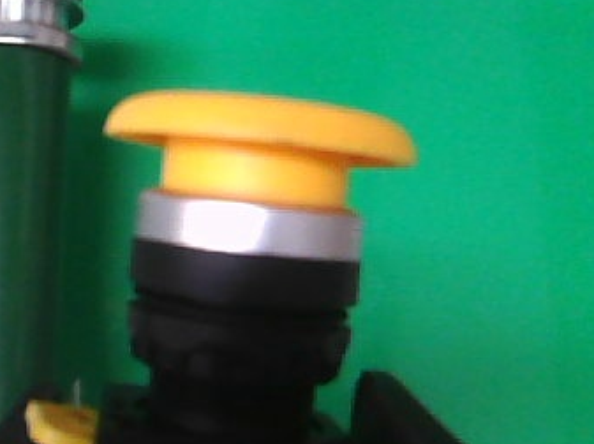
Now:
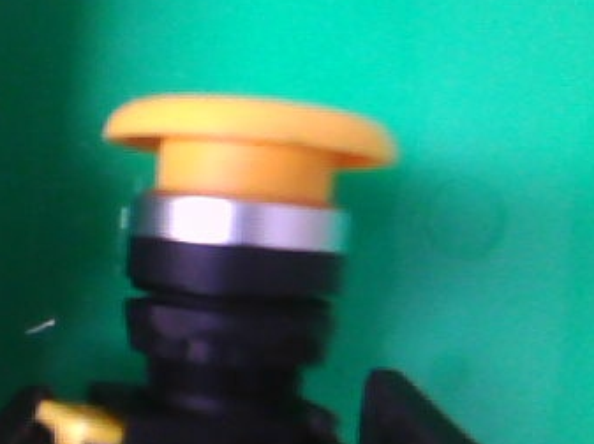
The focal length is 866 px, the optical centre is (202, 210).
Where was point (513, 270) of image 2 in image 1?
[407, 323]
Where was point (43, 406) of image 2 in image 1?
on the gripper
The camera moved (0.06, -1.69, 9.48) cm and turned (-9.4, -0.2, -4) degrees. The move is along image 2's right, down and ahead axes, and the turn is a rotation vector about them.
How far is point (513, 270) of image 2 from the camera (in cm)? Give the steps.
Same point in image 1: (407, 323)
Lens distortion: small
Corrected for the turn = (407, 323) rotated by (9.4, 0.2, 4) degrees = (405, 194)
Shift in x = 405 − 513 = -108 px
Pixels from centre = 405 − 202 = 203 px
Depth = (focal length × move right − pixels from centre × move ahead) ÷ shift = (866 × 0.06 − 203 × 9.48) ÷ (-108) = (51.96 − 1924.44) ÷ (-108) = -1872.48 ÷ (-108) = 17.3 cm
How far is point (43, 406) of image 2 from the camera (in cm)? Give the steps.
Same point in image 1: it moves with the camera, so can't triangulate
Estimated depth ≈ 10.6 cm
